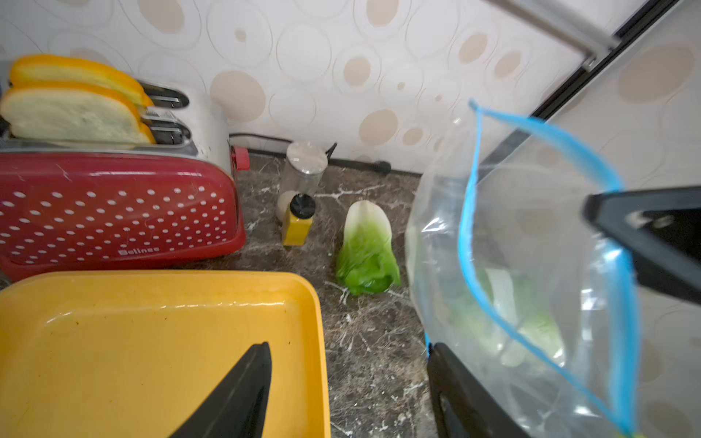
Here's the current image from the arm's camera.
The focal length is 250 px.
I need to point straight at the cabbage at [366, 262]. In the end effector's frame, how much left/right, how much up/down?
Right: 1.4 inches and down: 7.0 inches
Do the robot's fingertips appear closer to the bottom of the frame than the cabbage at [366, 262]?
Yes
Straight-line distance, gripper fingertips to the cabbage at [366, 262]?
13.8 inches
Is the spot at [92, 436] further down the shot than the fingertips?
Yes
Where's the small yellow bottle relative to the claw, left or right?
Left
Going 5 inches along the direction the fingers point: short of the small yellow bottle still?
Yes
